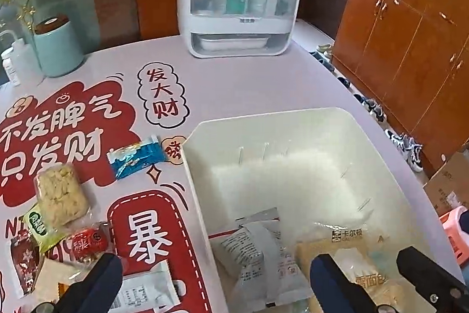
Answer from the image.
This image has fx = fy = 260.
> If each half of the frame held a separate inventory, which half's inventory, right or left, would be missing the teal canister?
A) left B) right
B
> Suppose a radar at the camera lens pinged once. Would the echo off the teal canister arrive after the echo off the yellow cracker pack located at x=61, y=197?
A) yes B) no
A
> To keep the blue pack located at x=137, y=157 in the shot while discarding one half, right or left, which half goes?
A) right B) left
A
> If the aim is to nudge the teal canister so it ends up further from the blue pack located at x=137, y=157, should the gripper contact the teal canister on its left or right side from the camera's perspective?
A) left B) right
B
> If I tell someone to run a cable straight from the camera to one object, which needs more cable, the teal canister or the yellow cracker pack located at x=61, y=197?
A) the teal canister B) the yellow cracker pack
A
